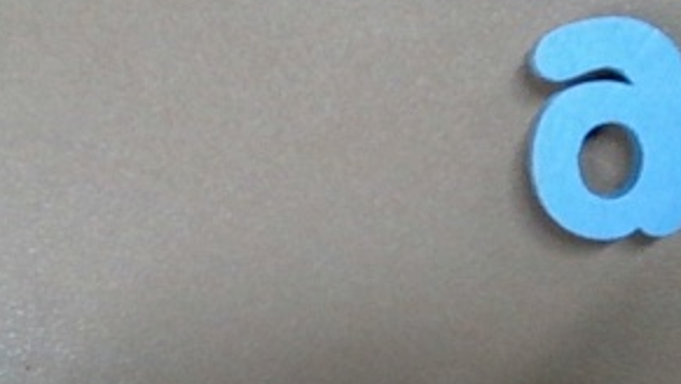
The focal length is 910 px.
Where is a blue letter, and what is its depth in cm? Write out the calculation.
Pixel: (621, 64)
Endpoints: (610, 17), (610, 240)
Span in pixels = 240 - 17 = 223 px
Actual span ≈ 3.3 cm
Distance from the camera = focal length × actual span / span in pixels = 910 × 3.3 / 223 = 13.5 cm
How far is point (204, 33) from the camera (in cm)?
14.4
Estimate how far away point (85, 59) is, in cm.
14.6
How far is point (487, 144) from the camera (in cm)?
14.5
